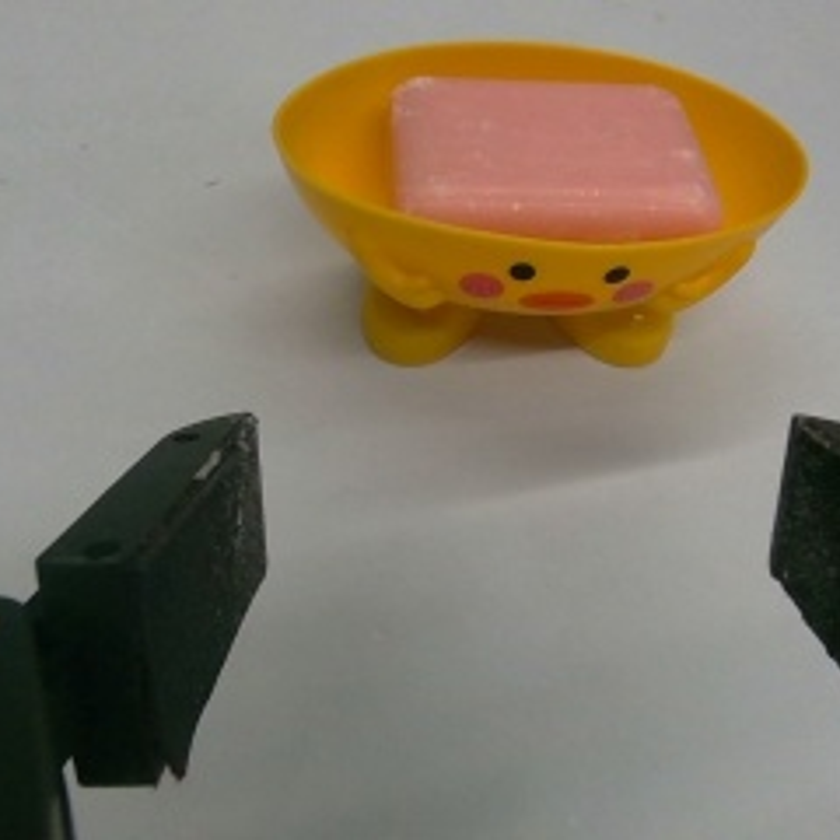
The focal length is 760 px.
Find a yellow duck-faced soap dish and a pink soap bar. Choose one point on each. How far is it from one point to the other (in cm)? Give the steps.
Yellow duck-faced soap dish: pixel (523, 232), depth ≈ 16.8 cm
Pink soap bar: pixel (533, 159), depth ≈ 17.3 cm
Offset in the image plane ≈ 1.8 cm
Depth offset = 17.3 - 16.8 = 0.5 cm
Distance = √(offset in the image plane² + depth offset²) = √(1.8² + 0.5²) = 1.9 cm
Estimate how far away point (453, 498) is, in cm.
18.7
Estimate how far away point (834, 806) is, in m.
0.16
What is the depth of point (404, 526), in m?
0.18
